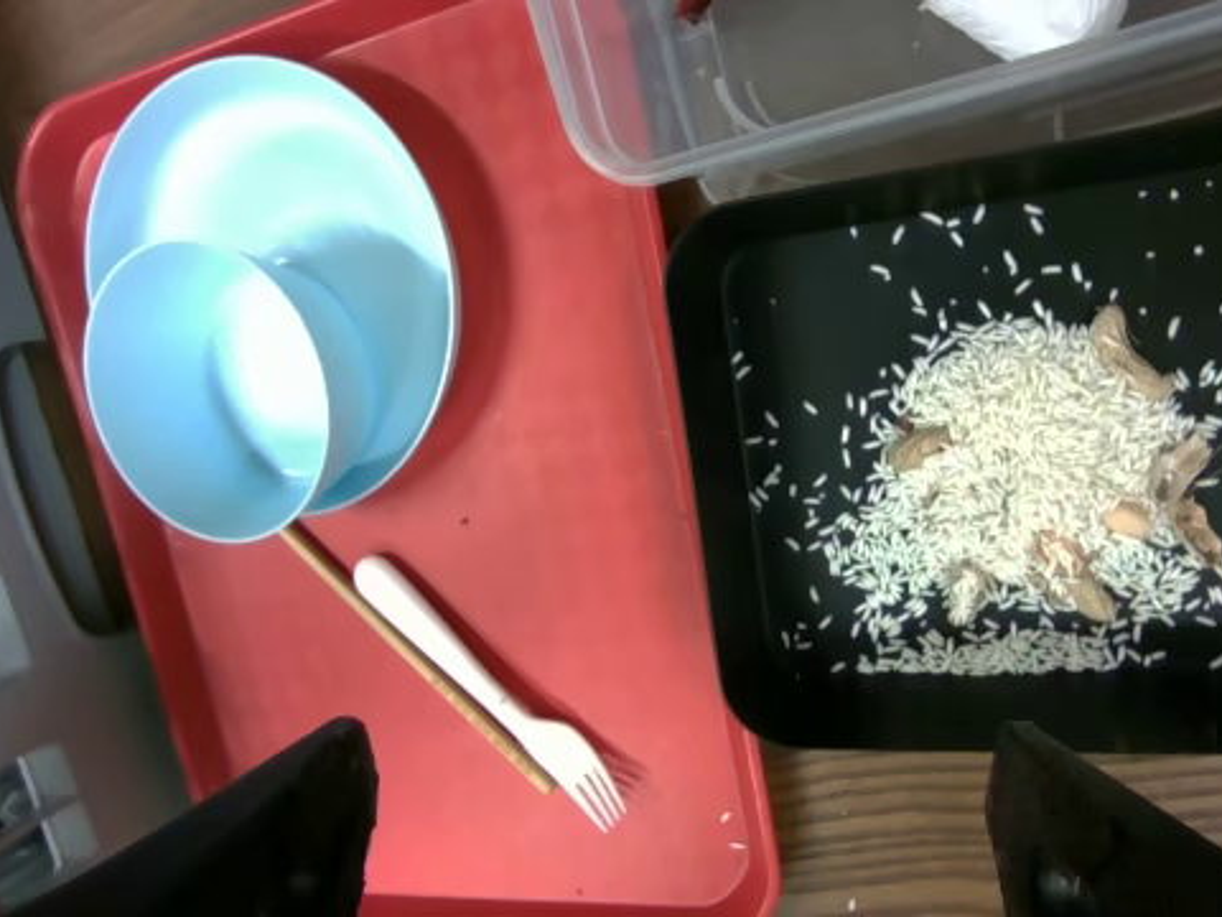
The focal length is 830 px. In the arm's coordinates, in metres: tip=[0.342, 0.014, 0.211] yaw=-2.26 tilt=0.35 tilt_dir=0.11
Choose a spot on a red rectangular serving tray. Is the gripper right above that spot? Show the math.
Red rectangular serving tray: at (530, 513)
Where the gripper would land: (836, 448)
Gap right in the image ≈ -0.123 m
Gap up in the image ≈ -0.034 m
Image right, in the arm's axes = (cos(yaw), sin(yaw)) = (cos(-2.26), sin(-2.26)) = (-0.636, -0.772)
Image up, in the arm's axes = (-sin(yaw), cos(yaw)) = (0.772, -0.636)
Move = gap right * image right + gap up * image up = -0.123 * (-0.636, -0.772) + (-0.034) * (0.772, -0.636) = (0.052, 0.117) m
Target = tip + move = (0.342, 0.014) + (0.052, 0.117) = (0.394, 0.131) m
Length of the move = sqrt(0.052^2 + 0.117^2) = 0.128 m
Lined up (within 0.02 m)? 0.128 >= 0.02, so no
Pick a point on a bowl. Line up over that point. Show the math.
Bowl: at (232, 393)
Where the gripper would land: (836, 448)
Gap right in the image ≈ -0.268 m
Gap up in the image ≈ 0.010 m
Image right, in the arm's axes = (cos(yaw), sin(yaw)) = (cos(-2.26), sin(-2.26)) = (-0.636, -0.772)
Image up, in the arm's axes = (-sin(yaw), cos(yaw)) = (0.772, -0.636)
Move = gap right * image right + gap up * image up = -0.268 * (-0.636, -0.772) + 0.010 * (0.772, -0.636) = (0.178, 0.201) m
Target = tip + move = (0.342, 0.014) + (0.178, 0.201) = (0.520, 0.215) m
Length of the move = sqrt(0.178^2 + 0.201^2) = 0.268 m
Lined up before moving (within 0.02 m)? 0.268 >= 0.02, so no
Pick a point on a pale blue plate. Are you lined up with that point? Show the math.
Pale blue plate: at (260, 166)
Where the gripper would land: (836, 448)
Gap right in the image ≈ -0.241 m
Gap up in the image ≈ 0.106 m
Image right, in the arm's axes = (cos(yaw), sin(yaw)) = (cos(-2.26), sin(-2.26)) = (-0.636, -0.772)
Image up, in the arm's axes = (-sin(yaw), cos(yaw)) = (0.772, -0.636)
Move = gap right * image right + gap up * image up = -0.241 * (-0.636, -0.772) + 0.106 * (0.772, -0.636) = (0.235, 0.119) m
Target = tip + move = (0.342, 0.014) + (0.235, 0.119) = (0.577, 0.133) m
Length of the move = sqrt(0.235^2 + 0.119^2) = 0.263 m
Lined up (within 0.02 m)? 0.263 >= 0.02, so no
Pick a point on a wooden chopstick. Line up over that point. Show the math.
Wooden chopstick: at (390, 635)
Where the gripper would land: (836, 448)
Gap right in the image ≈ -0.191 m
Gap up in the image ≈ -0.095 m
Image right, in the arm's axes = (cos(yaw), sin(yaw)) = (cos(-2.26), sin(-2.26)) = (-0.636, -0.772)
Image up, in the arm's axes = (-sin(yaw), cos(yaw)) = (0.772, -0.636)
Move = gap right * image right + gap up * image up = -0.191 * (-0.636, -0.772) + (-0.095) * (0.772, -0.636) = (0.048, 0.208) m
Target = tip + move = (0.342, 0.014) + (0.048, 0.208) = (0.390, 0.222) m
Length of the move = sqrt(0.048^2 + 0.208^2) = 0.213 m
Lined up before moving (within 0.02 m)? 0.213 >= 0.02, so no
